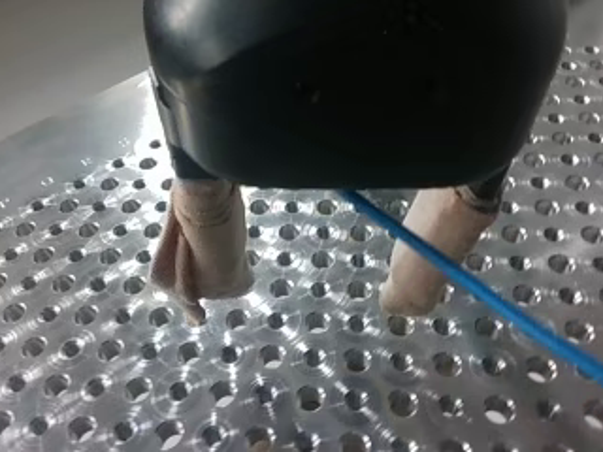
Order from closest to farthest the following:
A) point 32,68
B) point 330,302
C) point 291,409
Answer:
point 291,409
point 330,302
point 32,68

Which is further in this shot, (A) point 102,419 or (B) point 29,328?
(B) point 29,328

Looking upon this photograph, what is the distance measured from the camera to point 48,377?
192 millimetres

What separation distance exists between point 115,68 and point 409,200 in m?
1.58

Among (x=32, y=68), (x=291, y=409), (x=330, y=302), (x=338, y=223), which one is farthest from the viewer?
(x=32, y=68)

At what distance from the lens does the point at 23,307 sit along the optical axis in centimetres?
21.5

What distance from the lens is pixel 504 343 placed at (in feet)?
0.61

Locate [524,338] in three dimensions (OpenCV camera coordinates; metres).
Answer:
(0.073, 0.037, 0.187)

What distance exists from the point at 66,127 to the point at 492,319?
224 mm

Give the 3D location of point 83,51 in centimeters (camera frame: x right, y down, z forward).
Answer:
(-64.7, -51.8, 171.5)

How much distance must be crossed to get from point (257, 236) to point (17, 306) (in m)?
0.10

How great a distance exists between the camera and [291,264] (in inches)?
8.55

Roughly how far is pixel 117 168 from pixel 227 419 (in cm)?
14.0

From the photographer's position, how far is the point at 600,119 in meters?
0.26

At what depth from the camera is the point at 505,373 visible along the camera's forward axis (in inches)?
7.05

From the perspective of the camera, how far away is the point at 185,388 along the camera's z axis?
0.606 feet

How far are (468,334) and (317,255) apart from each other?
0.205ft

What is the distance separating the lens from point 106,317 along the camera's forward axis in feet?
0.68

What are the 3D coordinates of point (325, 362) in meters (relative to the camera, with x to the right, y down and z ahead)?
(0.008, 0.045, 0.187)

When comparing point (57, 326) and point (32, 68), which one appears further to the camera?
point (32, 68)

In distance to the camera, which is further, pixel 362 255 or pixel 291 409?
pixel 362 255

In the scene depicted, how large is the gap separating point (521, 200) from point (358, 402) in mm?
109

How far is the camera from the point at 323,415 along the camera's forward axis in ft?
0.57
